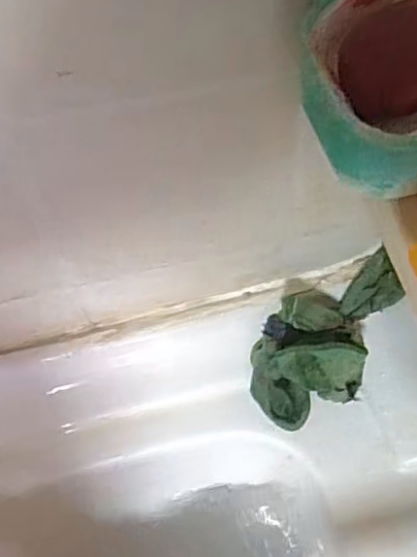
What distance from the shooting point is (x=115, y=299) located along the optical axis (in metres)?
0.454

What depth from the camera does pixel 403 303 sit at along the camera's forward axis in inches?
18.44

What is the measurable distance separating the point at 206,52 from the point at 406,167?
12.0cm

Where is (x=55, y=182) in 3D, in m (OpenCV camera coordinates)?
(-0.080, -0.050, 0.340)

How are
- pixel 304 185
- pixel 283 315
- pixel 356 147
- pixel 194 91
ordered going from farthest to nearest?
1. pixel 283 315
2. pixel 304 185
3. pixel 194 91
4. pixel 356 147

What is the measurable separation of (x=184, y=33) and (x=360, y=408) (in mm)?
301

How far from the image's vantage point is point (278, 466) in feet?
1.556

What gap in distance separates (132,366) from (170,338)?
0.117ft

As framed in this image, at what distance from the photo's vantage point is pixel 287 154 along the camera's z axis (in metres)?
0.366

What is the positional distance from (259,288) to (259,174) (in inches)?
5.12

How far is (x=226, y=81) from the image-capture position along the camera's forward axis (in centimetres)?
30.7

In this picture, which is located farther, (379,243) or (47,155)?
(379,243)

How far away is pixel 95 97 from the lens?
29.6 centimetres

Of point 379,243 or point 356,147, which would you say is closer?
point 356,147

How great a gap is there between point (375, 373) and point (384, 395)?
0.060 feet

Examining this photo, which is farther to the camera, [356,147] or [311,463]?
[311,463]

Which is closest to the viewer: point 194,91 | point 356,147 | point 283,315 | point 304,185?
point 356,147

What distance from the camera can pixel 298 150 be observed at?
1.200ft

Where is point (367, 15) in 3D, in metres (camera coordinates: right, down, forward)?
(0.060, -0.098, 0.232)

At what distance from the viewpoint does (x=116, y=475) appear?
468 millimetres

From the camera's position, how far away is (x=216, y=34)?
286 millimetres

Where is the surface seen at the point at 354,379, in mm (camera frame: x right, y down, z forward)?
(114, 79, 471)

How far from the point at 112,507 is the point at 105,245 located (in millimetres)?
216
